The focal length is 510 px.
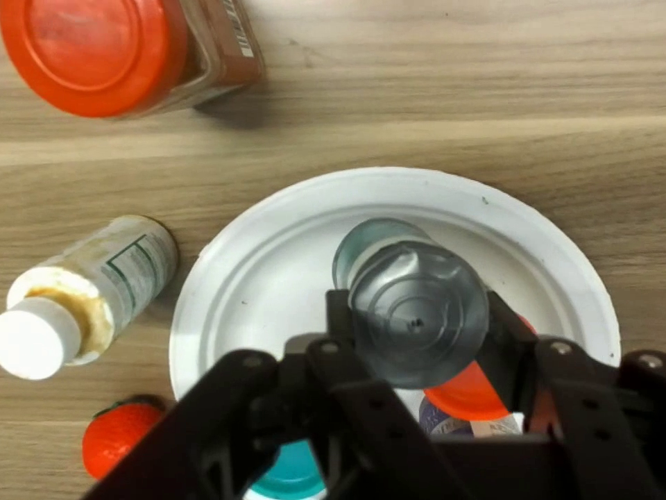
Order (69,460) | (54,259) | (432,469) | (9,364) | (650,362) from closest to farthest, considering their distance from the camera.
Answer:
1. (432,469)
2. (650,362)
3. (9,364)
4. (54,259)
5. (69,460)

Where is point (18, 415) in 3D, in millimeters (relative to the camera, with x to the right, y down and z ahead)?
(-189, 99, 301)

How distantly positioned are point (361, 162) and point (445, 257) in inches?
3.95

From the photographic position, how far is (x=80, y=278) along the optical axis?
184 millimetres

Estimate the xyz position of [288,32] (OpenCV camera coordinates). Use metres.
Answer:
(-0.019, -0.094, 0.221)

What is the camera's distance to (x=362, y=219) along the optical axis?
0.234m

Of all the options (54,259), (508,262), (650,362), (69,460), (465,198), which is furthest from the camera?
(69,460)

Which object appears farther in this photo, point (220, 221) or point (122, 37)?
point (220, 221)

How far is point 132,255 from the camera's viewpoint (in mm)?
216

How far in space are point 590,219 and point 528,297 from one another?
45 millimetres

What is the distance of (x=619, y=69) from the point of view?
217mm

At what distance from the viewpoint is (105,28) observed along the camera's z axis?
0.408 feet

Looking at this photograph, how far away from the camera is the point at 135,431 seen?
262 millimetres

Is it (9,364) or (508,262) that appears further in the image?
(508,262)

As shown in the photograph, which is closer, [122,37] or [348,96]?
[122,37]

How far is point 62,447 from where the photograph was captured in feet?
1.008

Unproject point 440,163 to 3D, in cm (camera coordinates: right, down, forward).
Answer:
(4.9, -4.0, 23.5)

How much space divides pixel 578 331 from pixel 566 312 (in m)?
0.011

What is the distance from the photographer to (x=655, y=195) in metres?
0.232

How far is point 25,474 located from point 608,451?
13.84 inches

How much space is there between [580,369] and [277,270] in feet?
0.527

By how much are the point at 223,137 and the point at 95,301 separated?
0.096m

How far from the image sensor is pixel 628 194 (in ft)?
0.764
